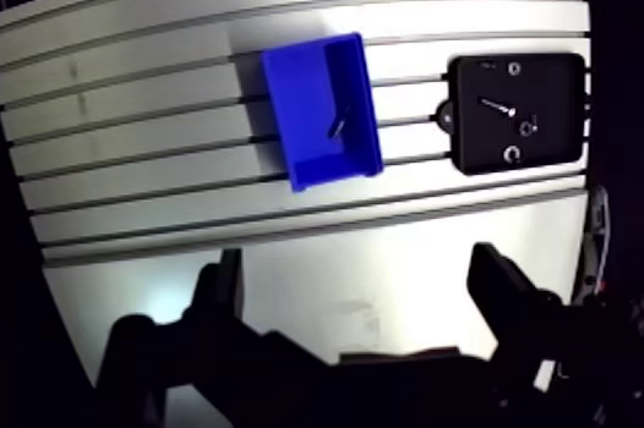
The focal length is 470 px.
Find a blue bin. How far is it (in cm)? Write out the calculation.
Pixel: (314, 69)
Endpoints: (310, 42), (337, 179)
Span in the image = sqrt((337 - 310)^2 + (179 - 42)^2) = 140 px
Actual span ≈ 16.0 cm
Depth = focal length * actual span / span in the image = 470 * 16.0 / 140 = 53.7 cm
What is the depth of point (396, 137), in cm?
55.9
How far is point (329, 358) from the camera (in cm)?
67.1
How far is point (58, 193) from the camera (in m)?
0.577
